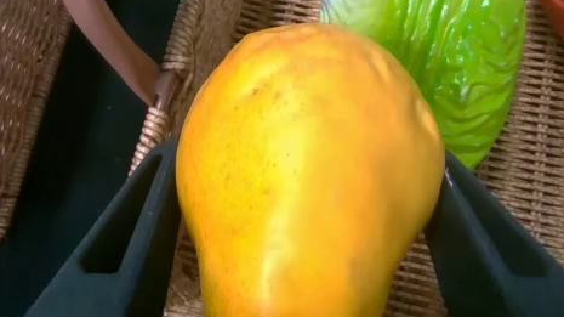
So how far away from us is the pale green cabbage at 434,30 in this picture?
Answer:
approx. 0.155 m
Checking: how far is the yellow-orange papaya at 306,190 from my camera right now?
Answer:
approx. 0.069 m
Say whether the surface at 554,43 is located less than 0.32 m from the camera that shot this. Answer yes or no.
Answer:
yes
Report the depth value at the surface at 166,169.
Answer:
approx. 0.101 m
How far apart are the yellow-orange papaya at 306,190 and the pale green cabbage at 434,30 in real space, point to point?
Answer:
approx. 0.116 m
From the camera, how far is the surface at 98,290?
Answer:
approx. 0.071 m
